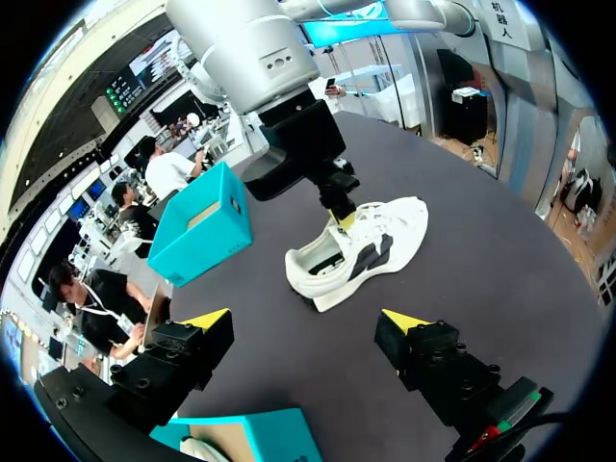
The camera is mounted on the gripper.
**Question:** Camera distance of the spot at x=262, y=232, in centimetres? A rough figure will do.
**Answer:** 55 centimetres.

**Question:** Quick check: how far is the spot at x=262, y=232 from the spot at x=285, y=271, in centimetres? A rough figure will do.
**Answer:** 16 centimetres.

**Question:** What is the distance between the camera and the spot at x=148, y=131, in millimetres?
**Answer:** 4593 millimetres.

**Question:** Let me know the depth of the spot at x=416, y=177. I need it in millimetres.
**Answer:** 457 millimetres.

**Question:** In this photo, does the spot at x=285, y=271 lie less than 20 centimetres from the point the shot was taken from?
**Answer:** No.

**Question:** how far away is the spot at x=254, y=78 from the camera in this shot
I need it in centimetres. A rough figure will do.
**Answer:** 13 centimetres.

